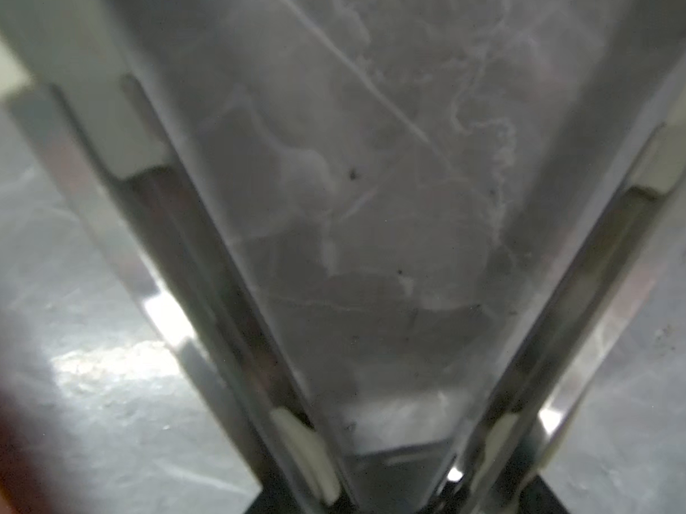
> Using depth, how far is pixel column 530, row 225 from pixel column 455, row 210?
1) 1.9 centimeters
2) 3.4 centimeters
1
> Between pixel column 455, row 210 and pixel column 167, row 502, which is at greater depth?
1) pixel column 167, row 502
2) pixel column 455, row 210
1
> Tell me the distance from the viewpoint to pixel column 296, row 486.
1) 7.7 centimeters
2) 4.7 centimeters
1
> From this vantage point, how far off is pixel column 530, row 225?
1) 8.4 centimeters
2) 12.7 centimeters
1
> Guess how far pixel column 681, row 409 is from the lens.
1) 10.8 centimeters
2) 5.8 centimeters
1
